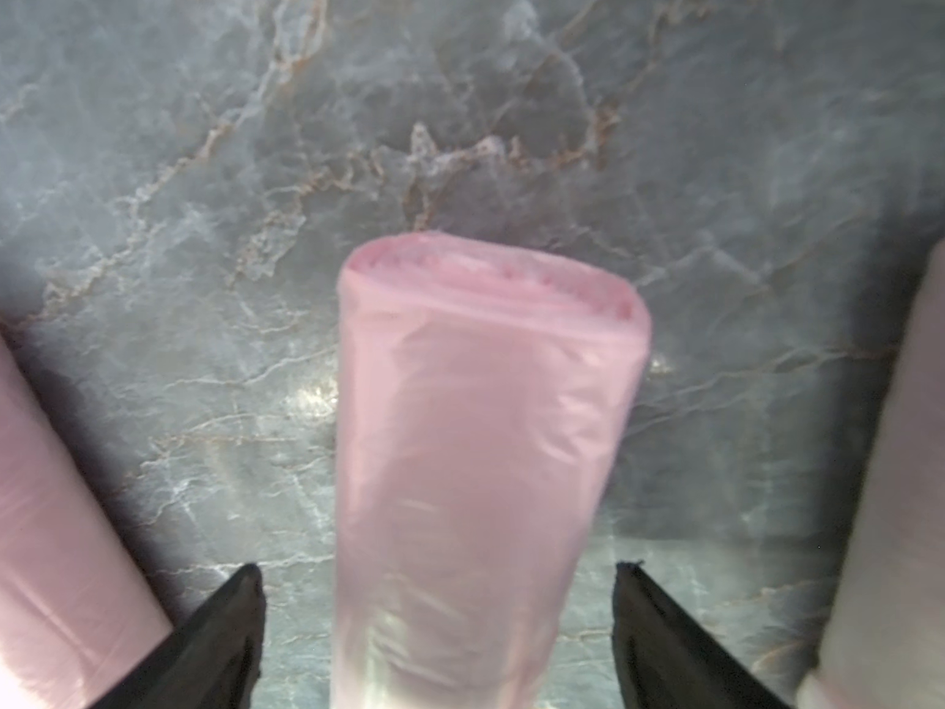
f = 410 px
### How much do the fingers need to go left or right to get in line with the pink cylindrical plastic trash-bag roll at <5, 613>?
My estimate is 10.2 centimeters left.

